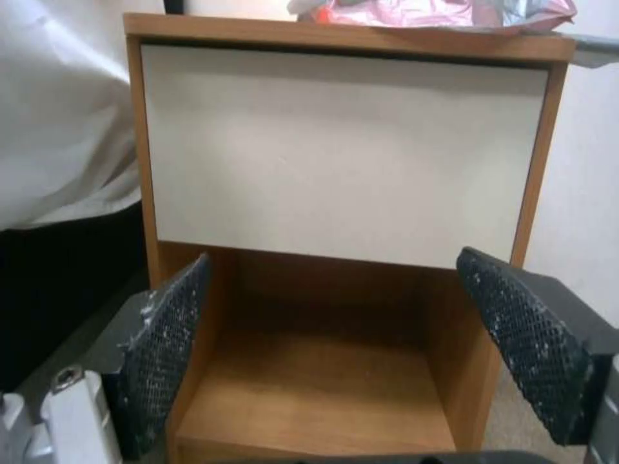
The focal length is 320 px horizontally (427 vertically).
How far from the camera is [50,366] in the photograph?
0.344 metres

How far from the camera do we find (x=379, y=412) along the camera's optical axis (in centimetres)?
46.9

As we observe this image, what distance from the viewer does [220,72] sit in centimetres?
29.2

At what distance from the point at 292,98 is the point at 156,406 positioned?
247mm

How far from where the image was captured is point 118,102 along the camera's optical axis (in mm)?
367

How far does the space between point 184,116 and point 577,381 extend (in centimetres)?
31.7

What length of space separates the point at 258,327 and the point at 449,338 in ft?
1.088

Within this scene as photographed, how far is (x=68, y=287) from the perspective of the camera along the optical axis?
35.3 centimetres

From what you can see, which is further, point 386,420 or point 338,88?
point 386,420

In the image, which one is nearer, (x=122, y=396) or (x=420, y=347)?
(x=122, y=396)

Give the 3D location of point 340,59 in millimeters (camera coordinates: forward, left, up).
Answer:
(281, -27, 119)

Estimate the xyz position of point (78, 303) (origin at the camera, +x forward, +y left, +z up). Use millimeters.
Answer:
(372, 276, -61)

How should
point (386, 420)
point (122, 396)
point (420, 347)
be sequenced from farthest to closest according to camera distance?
point (420, 347), point (386, 420), point (122, 396)

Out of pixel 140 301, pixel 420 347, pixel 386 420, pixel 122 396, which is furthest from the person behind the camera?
pixel 420 347

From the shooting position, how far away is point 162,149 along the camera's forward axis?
315 mm

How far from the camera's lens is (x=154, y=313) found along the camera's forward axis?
0.298ft

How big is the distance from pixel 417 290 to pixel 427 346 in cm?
9.8

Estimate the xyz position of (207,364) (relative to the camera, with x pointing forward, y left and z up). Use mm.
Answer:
(513, 168, -158)

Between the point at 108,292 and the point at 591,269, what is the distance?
3.062 feet

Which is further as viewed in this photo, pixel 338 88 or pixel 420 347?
pixel 420 347

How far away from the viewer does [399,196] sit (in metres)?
0.310

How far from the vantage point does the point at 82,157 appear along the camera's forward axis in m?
0.315

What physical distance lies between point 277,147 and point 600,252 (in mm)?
764
